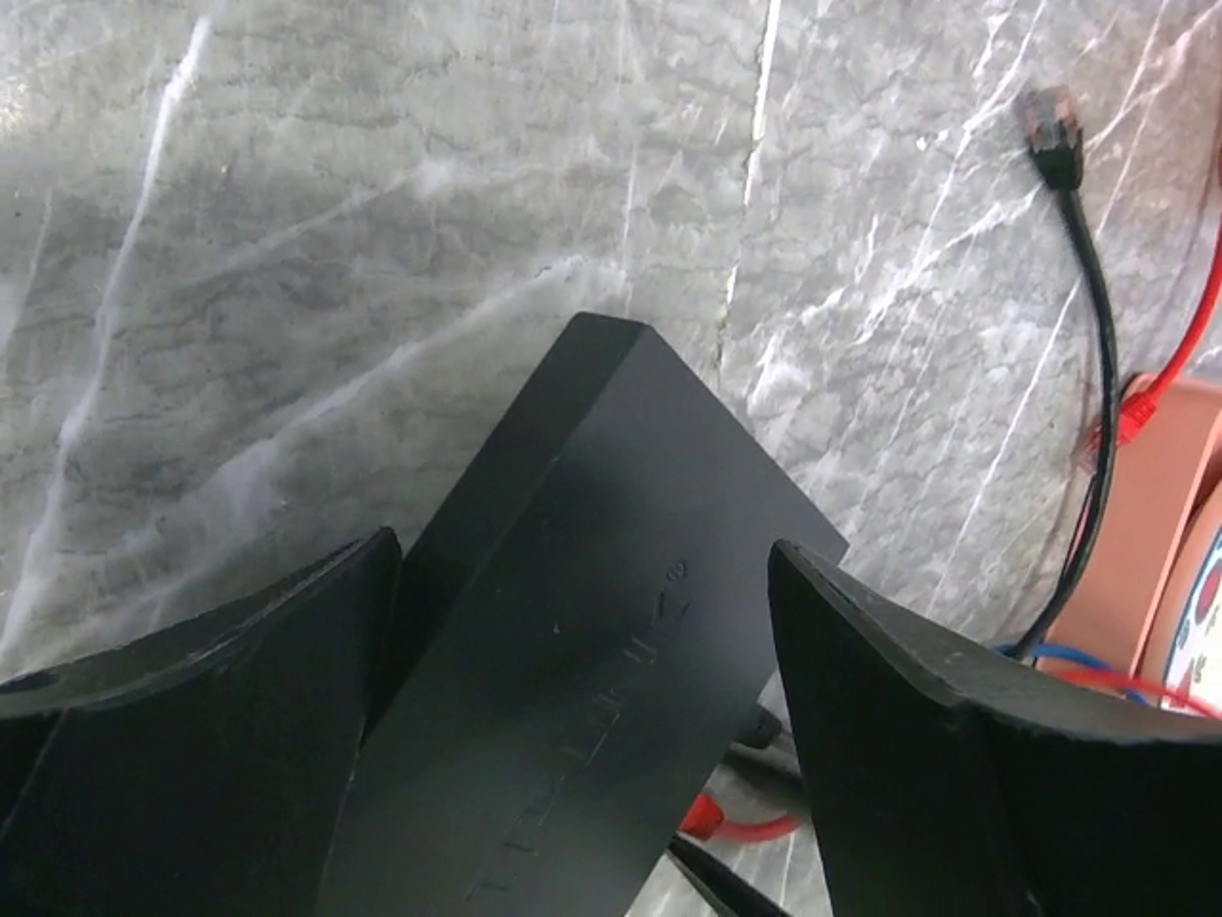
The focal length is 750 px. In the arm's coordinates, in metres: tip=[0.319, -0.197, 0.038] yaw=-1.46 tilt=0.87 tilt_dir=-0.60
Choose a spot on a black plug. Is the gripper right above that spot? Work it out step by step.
Black plug: at (1051, 119)
Where the gripper would land: (578, 552)
Error right in the picture: about 0.212 m
Error up in the picture: about 0.106 m
Picture right, in the arm's axes = (cos(yaw), sin(yaw)) = (cos(-1.46), sin(-1.46)) = (0.111, -0.994)
Picture up, in the arm's axes = (-sin(yaw), cos(yaw)) = (0.994, 0.111)
Move = error right * picture right + error up * picture up = 0.212 * (0.111, -0.994) + 0.106 * (0.994, 0.111) = (0.129, -0.199) m
New position = tip + move = (0.319, -0.197) + (0.129, -0.199) = (0.448, -0.396) m
Distance to move = sqrt(0.129^2 + (-0.199)^2) = 0.237 m
Lined up (within 0.02 m)? 0.237 >= 0.02, so no
